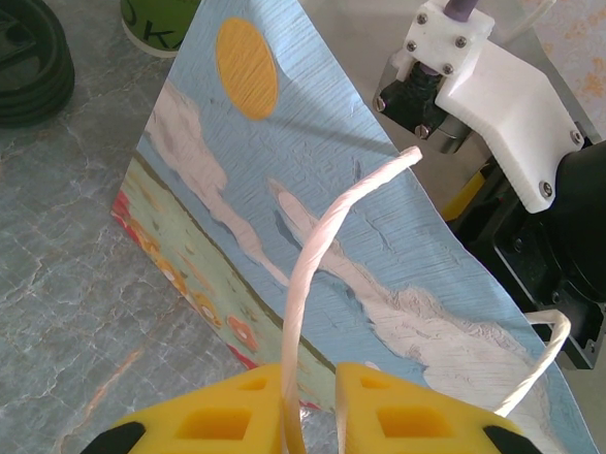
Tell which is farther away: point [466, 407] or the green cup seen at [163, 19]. In this photo, of point [466, 407] and the green cup seen at [163, 19], the more distant one is the green cup seen at [163, 19].
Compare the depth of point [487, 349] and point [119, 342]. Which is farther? Measured from the camera, the farther of point [487, 349] and point [119, 342] is point [119, 342].
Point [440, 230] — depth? The image puts point [440, 230] at a depth of 12.3 cm.
